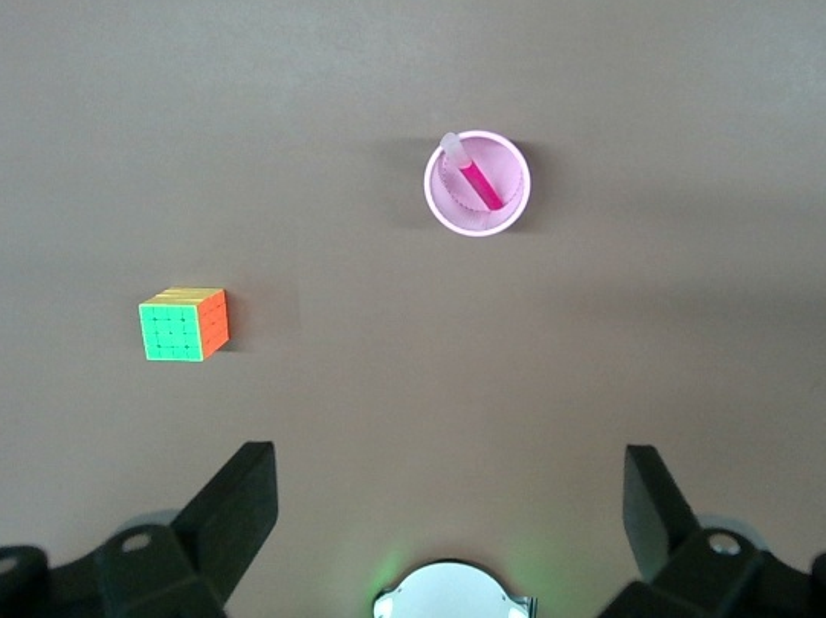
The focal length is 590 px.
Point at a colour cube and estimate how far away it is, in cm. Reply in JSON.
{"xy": [183, 321], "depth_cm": 59.1}
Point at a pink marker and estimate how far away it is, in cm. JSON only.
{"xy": [451, 144], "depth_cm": 48.9}
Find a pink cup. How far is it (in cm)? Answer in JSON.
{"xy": [495, 164], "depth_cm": 58.6}
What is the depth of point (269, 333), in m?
0.651
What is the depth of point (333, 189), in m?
0.610
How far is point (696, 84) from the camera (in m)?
0.569
